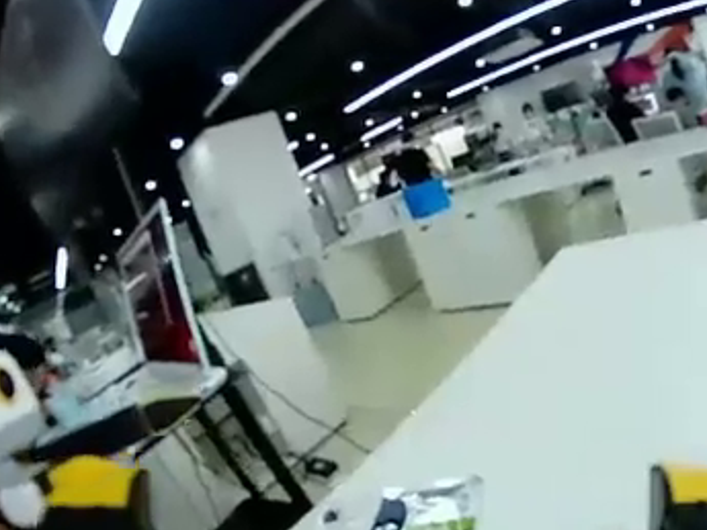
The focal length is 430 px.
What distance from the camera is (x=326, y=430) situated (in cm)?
210.5

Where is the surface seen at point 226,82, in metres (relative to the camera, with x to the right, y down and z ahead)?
(-1.215, -1.699, 3.643)

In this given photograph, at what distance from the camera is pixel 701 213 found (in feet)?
7.954

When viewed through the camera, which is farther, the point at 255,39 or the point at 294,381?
the point at 255,39

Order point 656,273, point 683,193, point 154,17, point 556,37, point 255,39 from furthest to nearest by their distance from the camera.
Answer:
point 556,37, point 255,39, point 154,17, point 683,193, point 656,273

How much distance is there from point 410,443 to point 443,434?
47 mm

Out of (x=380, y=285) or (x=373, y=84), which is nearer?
(x=380, y=285)

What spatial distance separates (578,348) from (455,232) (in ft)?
7.378

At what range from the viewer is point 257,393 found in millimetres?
1926

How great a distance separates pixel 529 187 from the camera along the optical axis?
2.580 meters

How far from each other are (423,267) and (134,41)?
2.777 meters

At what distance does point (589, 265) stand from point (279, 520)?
1344 millimetres

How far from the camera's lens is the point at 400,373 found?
247.3 centimetres

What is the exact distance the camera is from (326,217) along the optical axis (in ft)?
13.716

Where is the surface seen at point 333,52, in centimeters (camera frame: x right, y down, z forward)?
(-26.3, -226.6, 417.4)

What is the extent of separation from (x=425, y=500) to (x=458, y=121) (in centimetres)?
508.0

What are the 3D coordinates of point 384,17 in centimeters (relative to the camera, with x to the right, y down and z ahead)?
(24.3, -245.7, 373.5)

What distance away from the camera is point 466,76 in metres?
4.871

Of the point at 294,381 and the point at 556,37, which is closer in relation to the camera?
the point at 294,381

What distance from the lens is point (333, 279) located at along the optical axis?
3.874 metres

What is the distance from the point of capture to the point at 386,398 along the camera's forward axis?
2.255m

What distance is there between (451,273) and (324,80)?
3.096 m

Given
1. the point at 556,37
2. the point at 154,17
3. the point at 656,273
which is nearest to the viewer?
the point at 656,273
